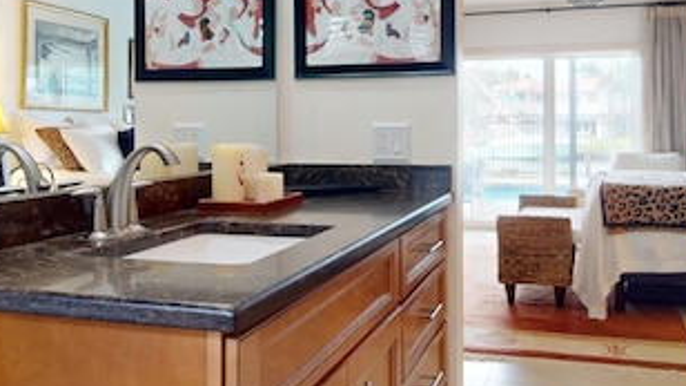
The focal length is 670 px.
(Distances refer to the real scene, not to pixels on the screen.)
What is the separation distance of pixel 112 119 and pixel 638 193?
3074 millimetres

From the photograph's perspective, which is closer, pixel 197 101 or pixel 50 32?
pixel 50 32

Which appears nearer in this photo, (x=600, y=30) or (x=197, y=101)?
(x=197, y=101)

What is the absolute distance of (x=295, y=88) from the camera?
224cm

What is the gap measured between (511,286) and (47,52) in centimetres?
338

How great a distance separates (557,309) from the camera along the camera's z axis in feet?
13.4

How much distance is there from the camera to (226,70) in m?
2.18

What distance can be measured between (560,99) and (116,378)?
6.76 metres

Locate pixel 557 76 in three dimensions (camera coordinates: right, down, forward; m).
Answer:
(2.30, -1.25, 6.98)

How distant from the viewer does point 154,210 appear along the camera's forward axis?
174 cm

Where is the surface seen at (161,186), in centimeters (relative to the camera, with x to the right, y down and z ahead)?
(-48, -2, 178)

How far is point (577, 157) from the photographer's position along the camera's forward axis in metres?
7.00

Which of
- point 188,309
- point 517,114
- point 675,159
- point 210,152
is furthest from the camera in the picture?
point 517,114

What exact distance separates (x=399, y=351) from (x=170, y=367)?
82 cm

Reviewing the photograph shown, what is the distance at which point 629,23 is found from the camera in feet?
21.4

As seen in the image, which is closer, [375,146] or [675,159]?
[375,146]

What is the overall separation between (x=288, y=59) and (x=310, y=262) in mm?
1276

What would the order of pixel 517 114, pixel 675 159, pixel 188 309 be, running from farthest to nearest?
pixel 517 114, pixel 675 159, pixel 188 309

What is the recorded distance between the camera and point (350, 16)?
214 cm

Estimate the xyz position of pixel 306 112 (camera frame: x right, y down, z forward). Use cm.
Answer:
(-12, -28, 224)

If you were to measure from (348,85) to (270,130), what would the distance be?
12.0 inches

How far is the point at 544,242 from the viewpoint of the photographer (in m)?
3.99

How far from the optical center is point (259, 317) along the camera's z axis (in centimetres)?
89
